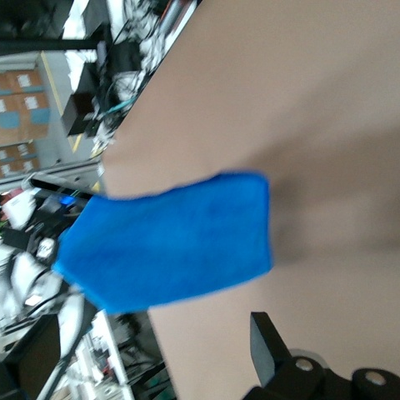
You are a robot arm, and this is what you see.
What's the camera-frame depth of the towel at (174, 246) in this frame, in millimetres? Around 331 millimetres.
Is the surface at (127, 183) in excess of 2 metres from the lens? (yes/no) no
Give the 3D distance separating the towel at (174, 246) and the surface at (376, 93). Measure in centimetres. It's about 32.5 centimetres.
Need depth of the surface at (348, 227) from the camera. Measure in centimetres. The camera is 50.2 centimetres from the surface at (348, 227).
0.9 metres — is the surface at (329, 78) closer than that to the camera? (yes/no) yes
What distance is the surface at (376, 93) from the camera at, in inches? I'd say 16.8 inches.
